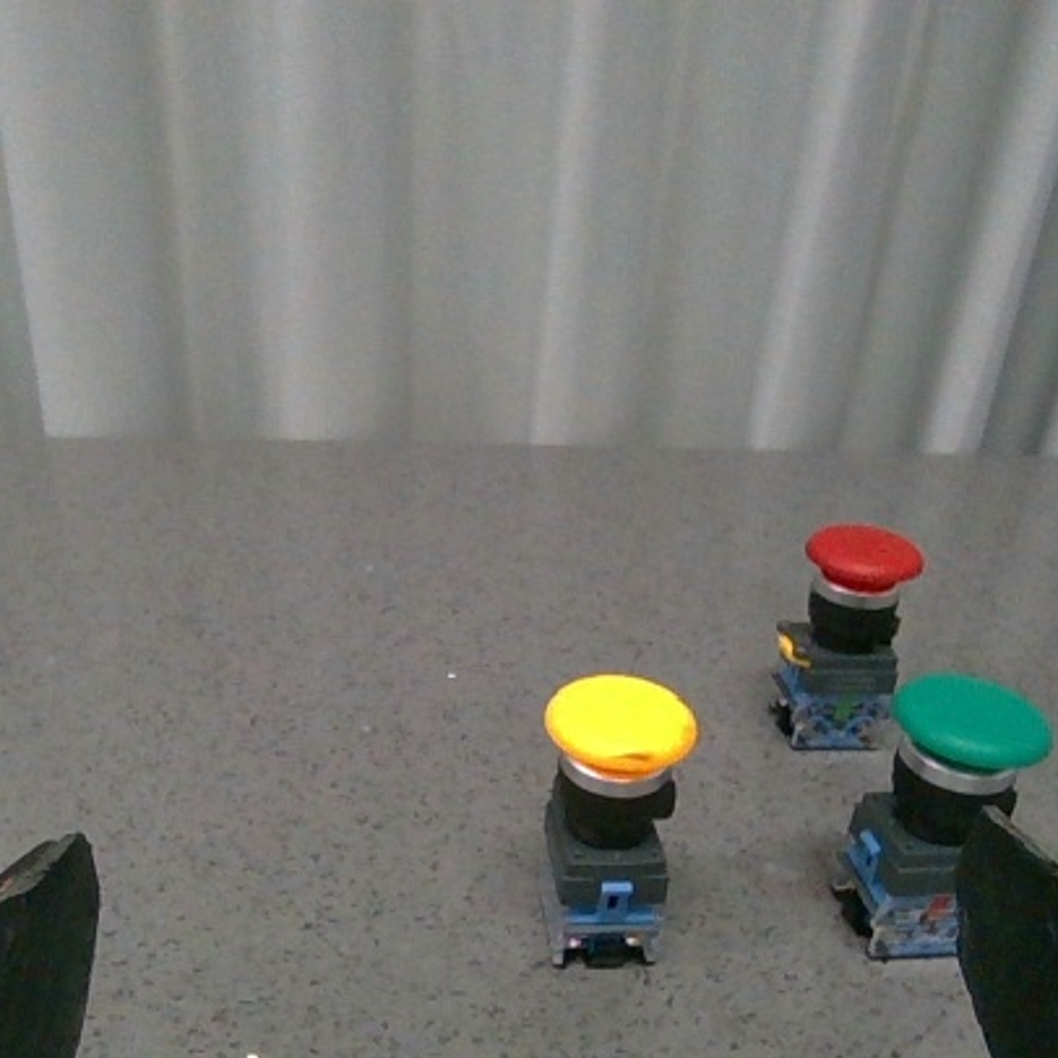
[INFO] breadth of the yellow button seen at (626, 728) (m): 0.04
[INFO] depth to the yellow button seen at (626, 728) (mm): 266
